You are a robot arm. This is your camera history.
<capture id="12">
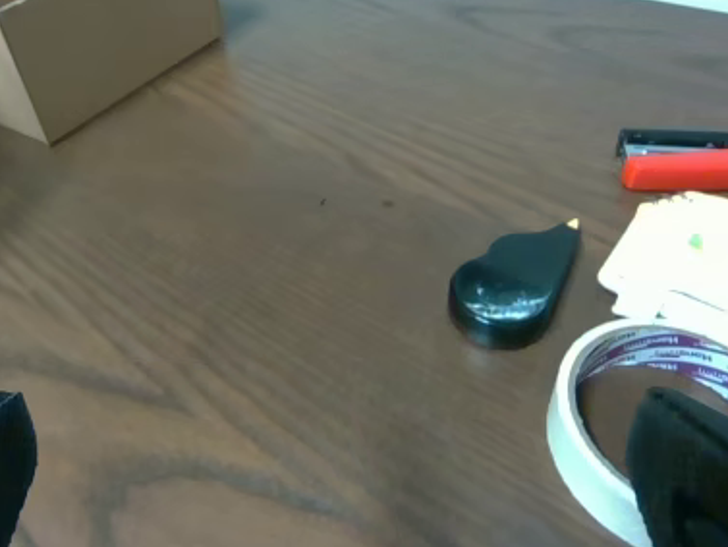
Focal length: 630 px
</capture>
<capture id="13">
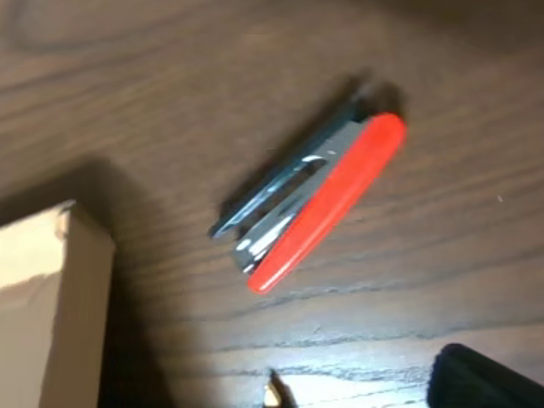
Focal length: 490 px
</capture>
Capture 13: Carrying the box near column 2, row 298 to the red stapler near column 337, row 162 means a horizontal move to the right in the frame.
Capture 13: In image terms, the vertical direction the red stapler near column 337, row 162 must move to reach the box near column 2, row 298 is down.
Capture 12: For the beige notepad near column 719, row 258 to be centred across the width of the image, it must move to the left.
